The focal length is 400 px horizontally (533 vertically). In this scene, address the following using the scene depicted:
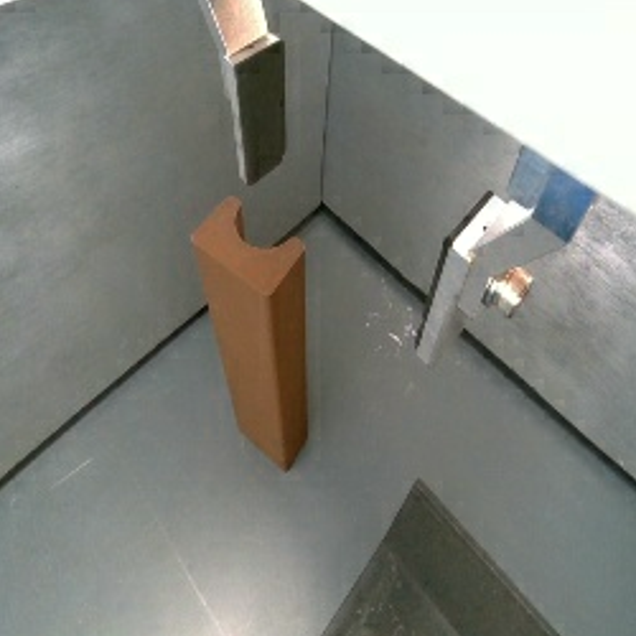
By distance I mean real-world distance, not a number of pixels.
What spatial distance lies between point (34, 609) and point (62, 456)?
0.250 ft

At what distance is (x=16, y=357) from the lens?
0.909ft

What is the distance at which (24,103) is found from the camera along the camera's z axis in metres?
0.276

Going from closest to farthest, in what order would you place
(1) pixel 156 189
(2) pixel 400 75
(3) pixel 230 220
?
(3) pixel 230 220 → (1) pixel 156 189 → (2) pixel 400 75

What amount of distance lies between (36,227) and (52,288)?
34 mm

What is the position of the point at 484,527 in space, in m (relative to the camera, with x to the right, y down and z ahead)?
(0.114, 0.108, 0.271)

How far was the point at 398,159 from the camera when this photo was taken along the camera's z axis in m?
0.369

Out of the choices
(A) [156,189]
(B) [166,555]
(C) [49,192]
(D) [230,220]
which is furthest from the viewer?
(A) [156,189]

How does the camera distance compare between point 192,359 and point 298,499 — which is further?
point 192,359

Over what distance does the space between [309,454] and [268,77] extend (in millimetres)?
212

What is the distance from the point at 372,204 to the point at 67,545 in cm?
31.8

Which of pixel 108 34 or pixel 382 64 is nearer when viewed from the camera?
pixel 108 34

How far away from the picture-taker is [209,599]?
0.249m

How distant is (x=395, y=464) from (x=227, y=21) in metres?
0.242

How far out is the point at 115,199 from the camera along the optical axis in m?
0.310

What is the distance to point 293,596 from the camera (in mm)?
250

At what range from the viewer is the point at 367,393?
1.045 feet

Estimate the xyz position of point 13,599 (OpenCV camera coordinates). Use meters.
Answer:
(-0.192, 0.133, 0.247)

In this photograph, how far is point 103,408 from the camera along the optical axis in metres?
0.308

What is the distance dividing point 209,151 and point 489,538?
318 mm

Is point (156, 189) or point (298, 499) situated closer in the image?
point (298, 499)

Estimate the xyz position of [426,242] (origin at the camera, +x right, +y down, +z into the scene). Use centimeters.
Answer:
(9.6, -5.0, 35.4)

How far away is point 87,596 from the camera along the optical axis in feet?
0.813
